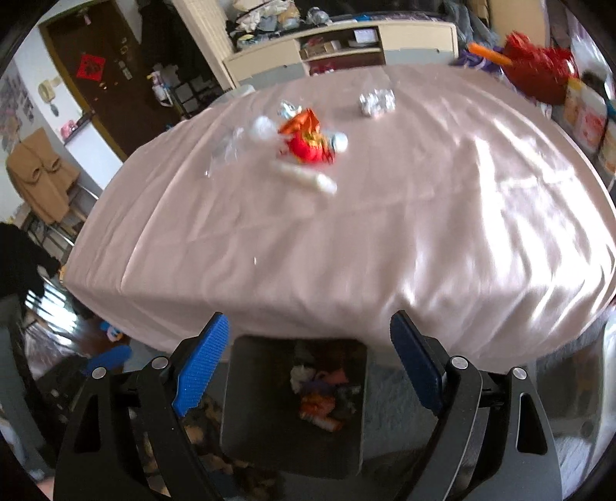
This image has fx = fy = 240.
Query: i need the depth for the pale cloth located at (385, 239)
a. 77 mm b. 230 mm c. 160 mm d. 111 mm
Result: c
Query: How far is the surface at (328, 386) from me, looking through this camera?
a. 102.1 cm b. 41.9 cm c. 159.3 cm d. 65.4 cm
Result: b
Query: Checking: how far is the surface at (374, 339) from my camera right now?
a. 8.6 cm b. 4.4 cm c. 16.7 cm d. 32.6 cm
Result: c
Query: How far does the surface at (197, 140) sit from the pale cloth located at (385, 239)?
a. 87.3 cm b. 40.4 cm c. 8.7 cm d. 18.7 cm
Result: b
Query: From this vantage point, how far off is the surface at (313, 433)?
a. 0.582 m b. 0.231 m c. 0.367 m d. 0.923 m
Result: c
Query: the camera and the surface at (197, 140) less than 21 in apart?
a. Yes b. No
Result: a
